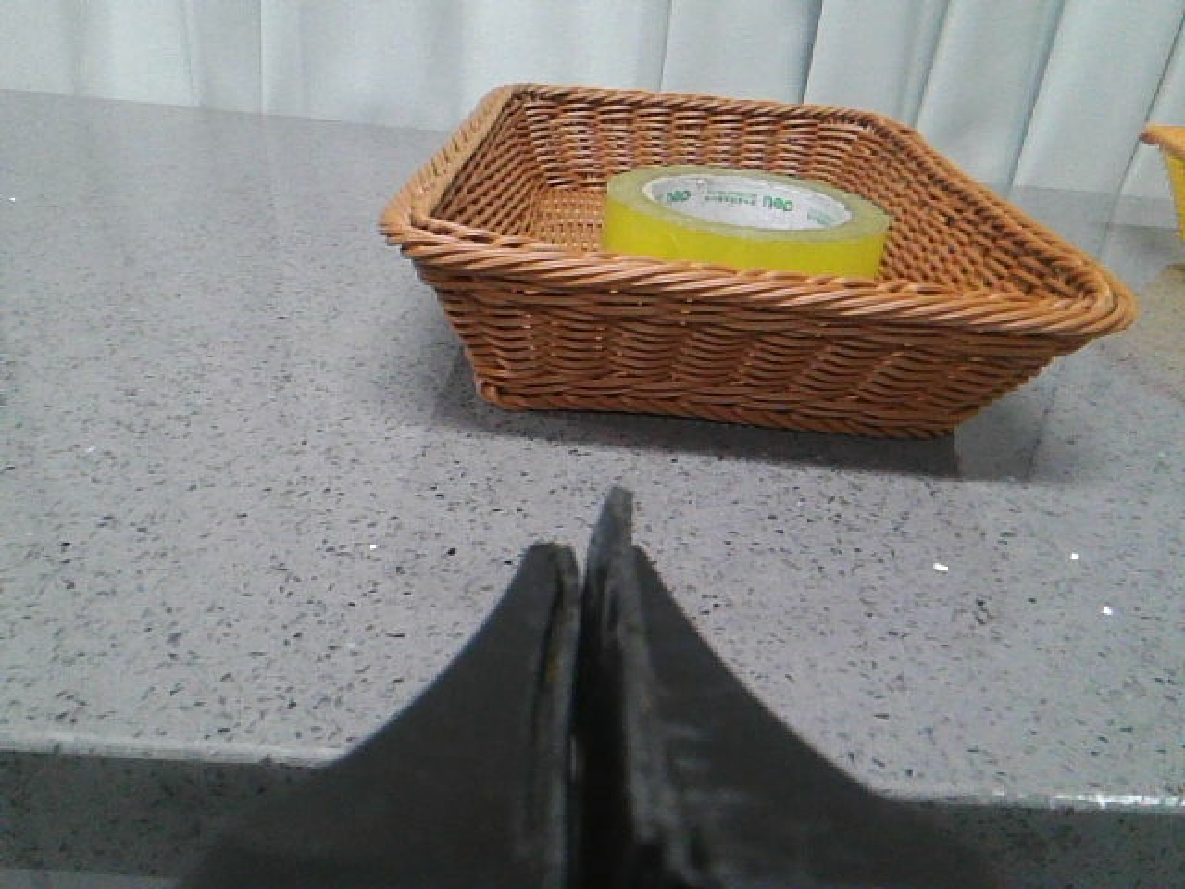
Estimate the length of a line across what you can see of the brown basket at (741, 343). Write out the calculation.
Real size ≈ 23.2 cm
Edges: (384, 236), (1127, 289)
Size in the image = √((1127 − 384)² + (289 − 236)²) = 745 px
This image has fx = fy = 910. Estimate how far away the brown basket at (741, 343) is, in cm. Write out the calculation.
Distance from the camera = focal length × real size ÷ size in the image = 910 × 23.2 ÷ 745 = 28.3 cm
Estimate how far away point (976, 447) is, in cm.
33.0
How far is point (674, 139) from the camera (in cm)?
56.3
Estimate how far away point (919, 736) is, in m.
0.202
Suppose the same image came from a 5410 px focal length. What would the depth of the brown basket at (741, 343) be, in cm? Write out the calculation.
Distance from the camera = focal length × real size ÷ size in the image = 5410 × 23.2 ÷ 745 = 168.5 cm
